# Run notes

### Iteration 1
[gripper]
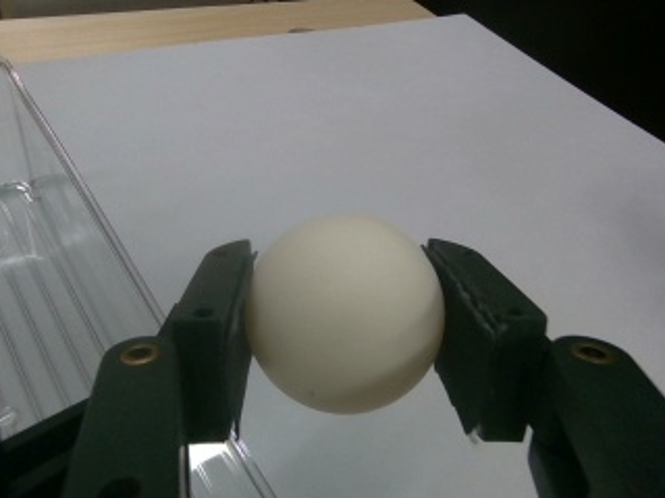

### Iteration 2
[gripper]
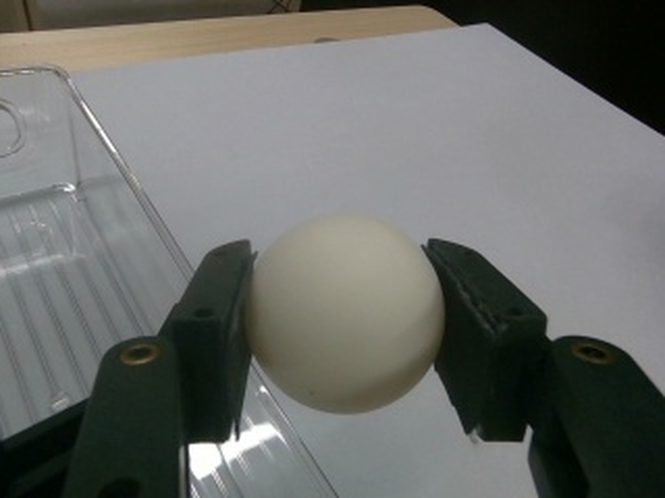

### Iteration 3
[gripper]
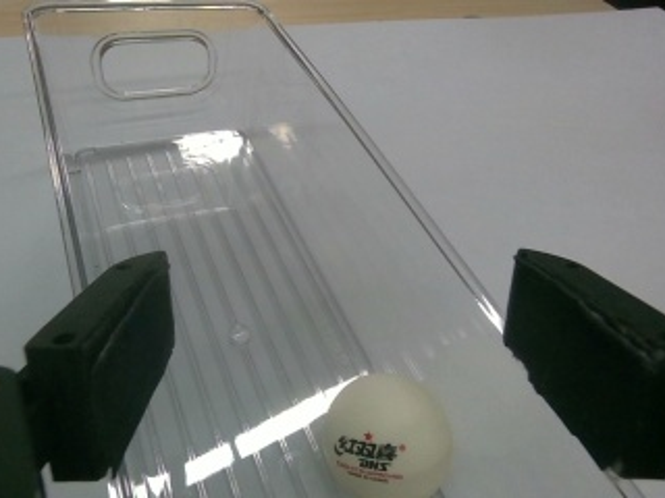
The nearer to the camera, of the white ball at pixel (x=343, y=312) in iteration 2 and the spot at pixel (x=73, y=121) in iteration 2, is the white ball at pixel (x=343, y=312) in iteration 2.
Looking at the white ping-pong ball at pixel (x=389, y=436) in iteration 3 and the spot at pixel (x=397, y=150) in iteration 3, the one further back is the spot at pixel (x=397, y=150) in iteration 3.
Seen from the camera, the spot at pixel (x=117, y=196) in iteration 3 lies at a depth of 0.208 meters.
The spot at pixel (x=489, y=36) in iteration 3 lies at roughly 0.415 meters from the camera.
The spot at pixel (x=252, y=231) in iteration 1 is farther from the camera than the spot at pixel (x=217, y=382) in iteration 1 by 0.188 meters.
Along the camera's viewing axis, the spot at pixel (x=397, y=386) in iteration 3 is 0.140 meters out.
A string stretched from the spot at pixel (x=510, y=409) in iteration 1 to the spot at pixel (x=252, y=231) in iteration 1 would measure 0.203 meters.
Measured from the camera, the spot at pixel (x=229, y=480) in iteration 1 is 0.173 meters away.
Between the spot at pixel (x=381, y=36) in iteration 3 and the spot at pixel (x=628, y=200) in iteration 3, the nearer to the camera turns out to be the spot at pixel (x=628, y=200) in iteration 3.
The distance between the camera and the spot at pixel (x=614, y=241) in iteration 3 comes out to 0.276 meters.
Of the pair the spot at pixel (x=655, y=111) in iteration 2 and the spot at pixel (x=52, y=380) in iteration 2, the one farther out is the spot at pixel (x=655, y=111) in iteration 2.
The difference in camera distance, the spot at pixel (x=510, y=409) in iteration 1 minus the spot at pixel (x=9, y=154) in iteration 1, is -0.137 meters.
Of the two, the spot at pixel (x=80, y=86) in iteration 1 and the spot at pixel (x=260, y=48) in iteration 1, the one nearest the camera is the spot at pixel (x=80, y=86) in iteration 1.
